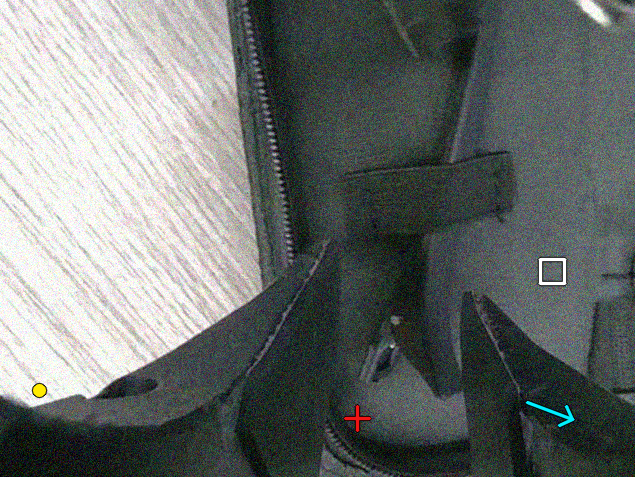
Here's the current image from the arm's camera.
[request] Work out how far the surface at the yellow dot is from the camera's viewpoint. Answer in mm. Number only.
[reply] 178
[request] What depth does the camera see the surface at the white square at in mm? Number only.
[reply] 167
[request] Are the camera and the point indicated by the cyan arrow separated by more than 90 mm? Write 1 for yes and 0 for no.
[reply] 0
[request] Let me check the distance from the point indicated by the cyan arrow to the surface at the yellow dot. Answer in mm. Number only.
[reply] 148
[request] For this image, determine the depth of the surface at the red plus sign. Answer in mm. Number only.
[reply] 178
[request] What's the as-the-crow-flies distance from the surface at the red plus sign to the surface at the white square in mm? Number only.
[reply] 67
